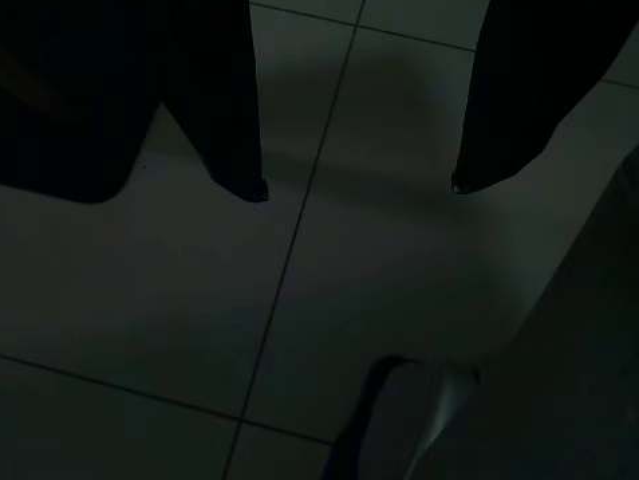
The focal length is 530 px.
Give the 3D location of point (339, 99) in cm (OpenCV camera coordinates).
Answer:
(2.6, -17.5, 67.4)

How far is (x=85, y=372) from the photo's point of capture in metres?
0.55

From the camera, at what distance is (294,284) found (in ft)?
1.94

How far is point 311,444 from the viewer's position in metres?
0.53

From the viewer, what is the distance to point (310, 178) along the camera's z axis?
0.63 meters

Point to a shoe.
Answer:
(391,461)

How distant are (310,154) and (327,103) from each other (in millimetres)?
76

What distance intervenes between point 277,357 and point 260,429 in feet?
0.24

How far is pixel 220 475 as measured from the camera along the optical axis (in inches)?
20.26

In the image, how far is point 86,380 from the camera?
1.801 feet

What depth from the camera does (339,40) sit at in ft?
2.33

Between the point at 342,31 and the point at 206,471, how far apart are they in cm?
56.0

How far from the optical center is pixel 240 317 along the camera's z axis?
1.879 feet

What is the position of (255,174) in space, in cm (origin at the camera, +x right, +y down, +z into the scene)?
(-1.2, -1.2, 10.1)

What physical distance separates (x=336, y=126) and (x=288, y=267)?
190 mm
